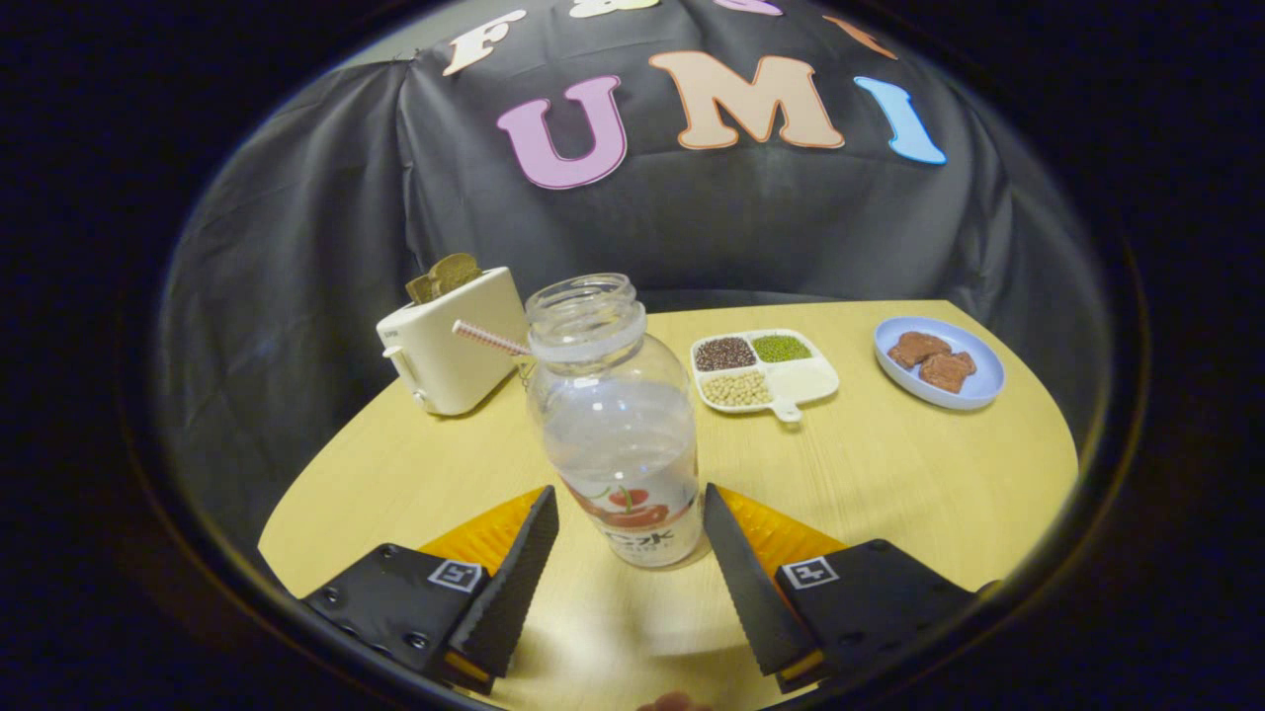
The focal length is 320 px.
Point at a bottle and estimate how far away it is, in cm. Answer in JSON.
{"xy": [608, 388], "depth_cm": 10.3}
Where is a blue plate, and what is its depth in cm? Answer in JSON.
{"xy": [885, 337], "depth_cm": 34.5}
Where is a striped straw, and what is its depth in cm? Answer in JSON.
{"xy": [463, 329], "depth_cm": 25.5}
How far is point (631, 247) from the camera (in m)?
0.647
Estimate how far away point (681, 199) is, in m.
0.553
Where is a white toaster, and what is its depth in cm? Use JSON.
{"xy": [450, 368], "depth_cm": 35.1}
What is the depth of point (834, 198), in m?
0.463
